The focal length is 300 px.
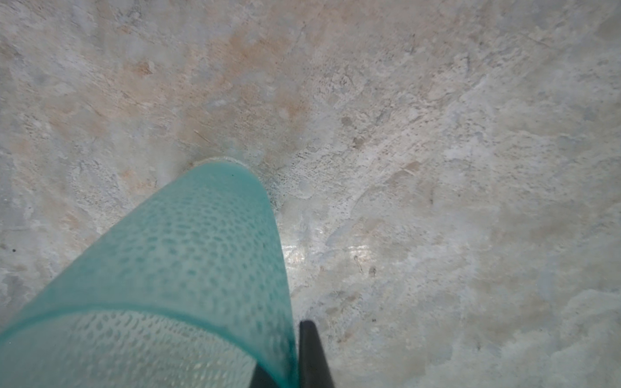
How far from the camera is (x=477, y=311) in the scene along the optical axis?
217 mm

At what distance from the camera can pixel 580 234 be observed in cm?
19.4

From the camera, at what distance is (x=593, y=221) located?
0.626ft

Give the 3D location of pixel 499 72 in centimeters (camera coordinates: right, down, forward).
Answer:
(9.7, -5.9, 15.5)

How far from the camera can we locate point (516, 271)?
205 mm

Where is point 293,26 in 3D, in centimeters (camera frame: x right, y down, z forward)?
(-0.9, -7.9, 14.3)

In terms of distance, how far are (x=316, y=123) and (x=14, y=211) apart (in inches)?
7.77

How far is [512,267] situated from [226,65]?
0.21 m

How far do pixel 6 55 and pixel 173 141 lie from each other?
95 mm

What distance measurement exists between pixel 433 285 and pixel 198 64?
19.4 centimetres

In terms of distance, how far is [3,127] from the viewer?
0.520ft

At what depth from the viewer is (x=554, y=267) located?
0.20m

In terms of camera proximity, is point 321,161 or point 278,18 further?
point 321,161

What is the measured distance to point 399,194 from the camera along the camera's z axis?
0.18m

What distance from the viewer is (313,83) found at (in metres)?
0.15

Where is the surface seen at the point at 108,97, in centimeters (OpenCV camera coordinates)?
(-11.2, -4.9, 15.4)

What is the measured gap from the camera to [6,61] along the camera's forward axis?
145 mm

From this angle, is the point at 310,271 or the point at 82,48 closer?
the point at 82,48

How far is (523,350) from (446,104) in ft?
0.60

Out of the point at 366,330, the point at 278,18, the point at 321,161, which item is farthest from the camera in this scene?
the point at 366,330

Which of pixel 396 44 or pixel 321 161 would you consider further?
pixel 321 161

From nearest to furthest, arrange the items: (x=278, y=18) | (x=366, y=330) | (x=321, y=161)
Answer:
(x=278, y=18) → (x=321, y=161) → (x=366, y=330)

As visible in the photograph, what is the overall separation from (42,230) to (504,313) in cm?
31.4
